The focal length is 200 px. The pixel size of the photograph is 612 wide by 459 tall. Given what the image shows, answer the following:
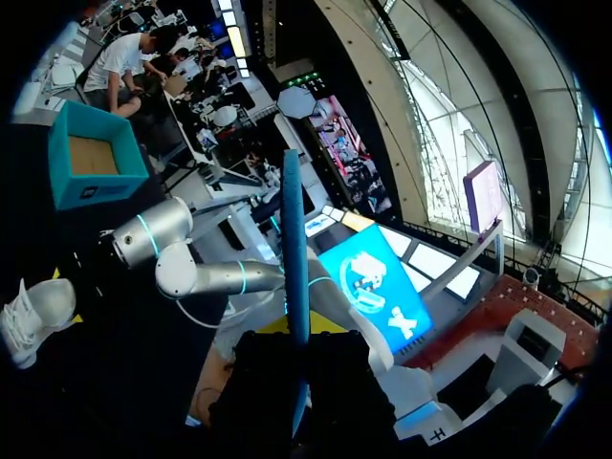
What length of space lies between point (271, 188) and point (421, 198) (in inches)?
186.24

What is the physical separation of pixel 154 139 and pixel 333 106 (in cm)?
530.7

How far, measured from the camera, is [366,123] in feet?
17.276

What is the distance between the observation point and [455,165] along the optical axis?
400.0 cm

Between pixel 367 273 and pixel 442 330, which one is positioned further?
pixel 442 330

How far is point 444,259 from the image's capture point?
2.782 meters

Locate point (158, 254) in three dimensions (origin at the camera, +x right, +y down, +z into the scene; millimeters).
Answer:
(-304, 43, 340)

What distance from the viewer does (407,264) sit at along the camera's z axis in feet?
10.997

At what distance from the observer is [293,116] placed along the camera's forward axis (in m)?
4.237

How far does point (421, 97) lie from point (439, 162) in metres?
1.894

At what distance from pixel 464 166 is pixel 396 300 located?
462.2 cm

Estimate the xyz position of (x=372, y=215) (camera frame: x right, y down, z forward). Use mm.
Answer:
(2271, -619, 6477)

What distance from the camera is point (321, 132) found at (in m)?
5.826

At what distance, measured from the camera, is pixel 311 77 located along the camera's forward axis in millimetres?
5142

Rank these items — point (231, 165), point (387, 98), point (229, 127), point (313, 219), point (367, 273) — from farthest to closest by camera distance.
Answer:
point (313, 219), point (231, 165), point (229, 127), point (387, 98), point (367, 273)

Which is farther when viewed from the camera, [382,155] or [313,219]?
[313,219]

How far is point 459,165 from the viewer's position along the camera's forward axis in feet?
12.683
